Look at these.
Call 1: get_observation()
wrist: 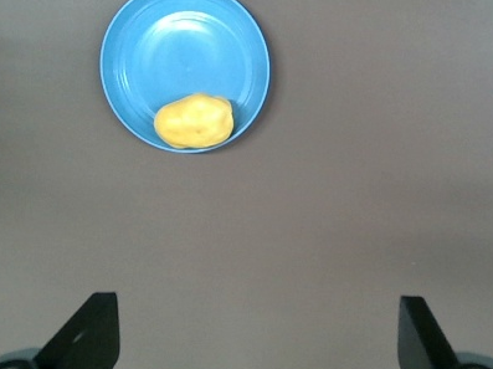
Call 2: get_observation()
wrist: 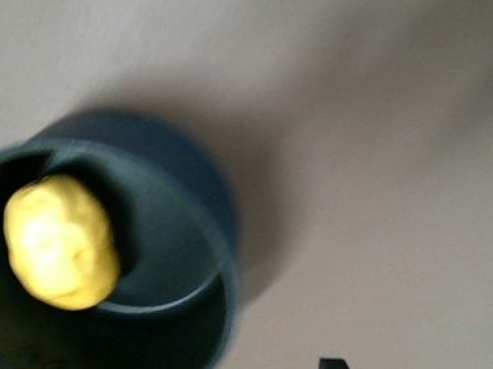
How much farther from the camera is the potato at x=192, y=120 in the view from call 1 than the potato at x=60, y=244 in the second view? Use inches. 9.7 in
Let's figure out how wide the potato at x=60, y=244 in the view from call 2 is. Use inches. 2.4 in
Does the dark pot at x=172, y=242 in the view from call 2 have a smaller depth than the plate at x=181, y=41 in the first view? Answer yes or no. yes
